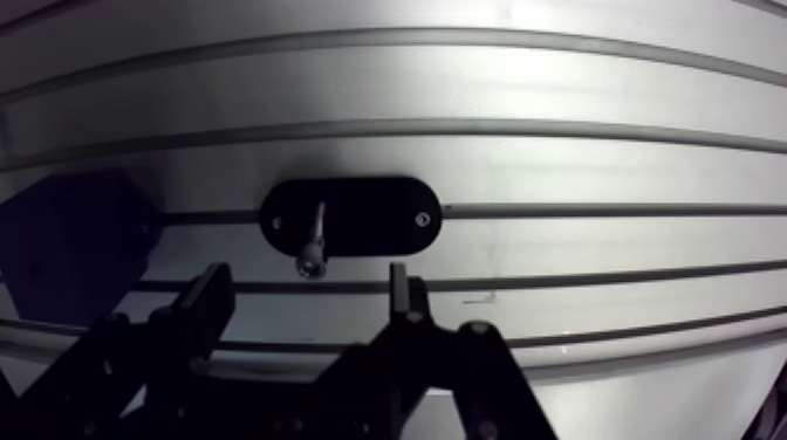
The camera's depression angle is 67°.
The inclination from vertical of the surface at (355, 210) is 85°.
